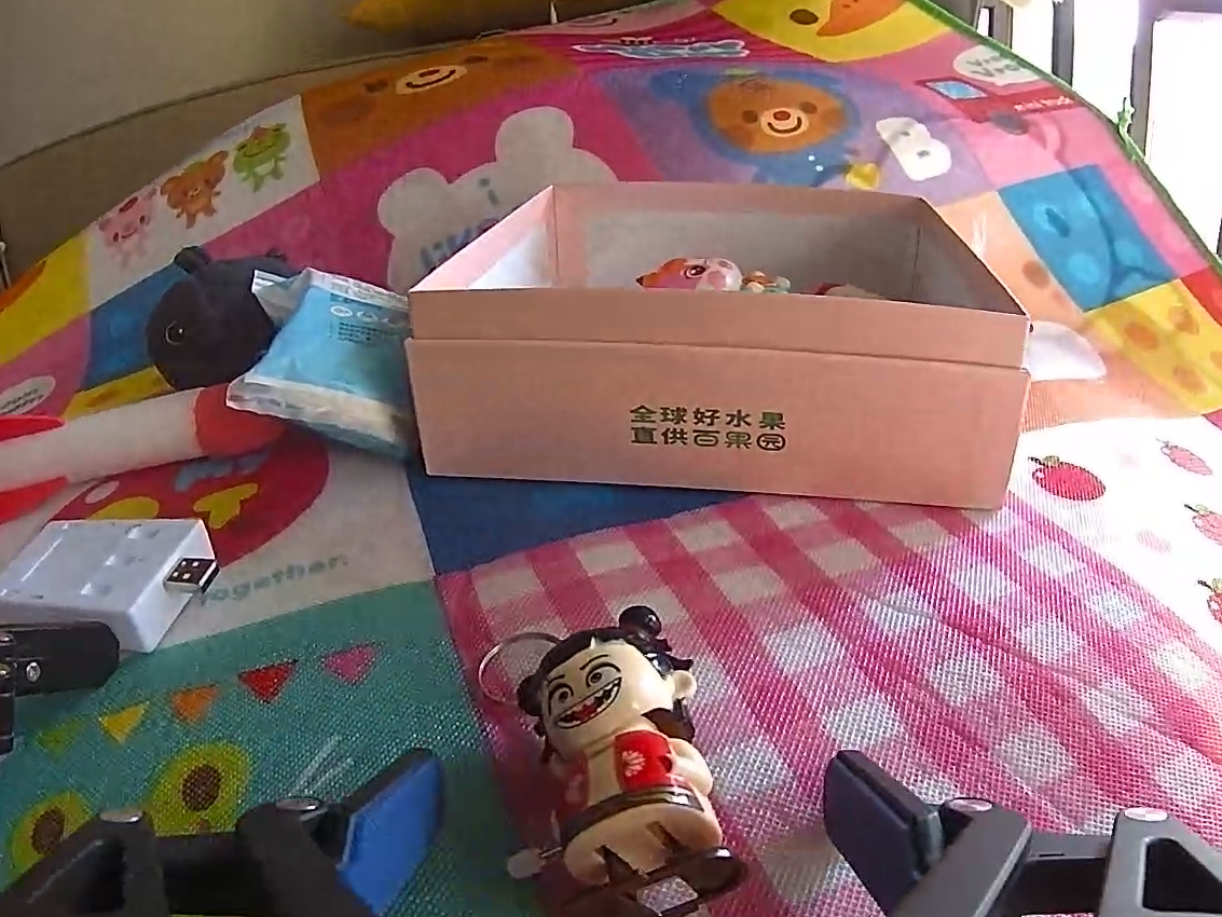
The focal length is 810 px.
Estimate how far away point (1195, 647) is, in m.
0.191
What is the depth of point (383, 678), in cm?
20.1
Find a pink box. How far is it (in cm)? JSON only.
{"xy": [544, 368], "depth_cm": 24.6}
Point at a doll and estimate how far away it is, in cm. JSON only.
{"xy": [609, 694], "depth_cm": 13.5}
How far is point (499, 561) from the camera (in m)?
0.240
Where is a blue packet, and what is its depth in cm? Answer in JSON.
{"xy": [334, 372], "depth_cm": 26.5}
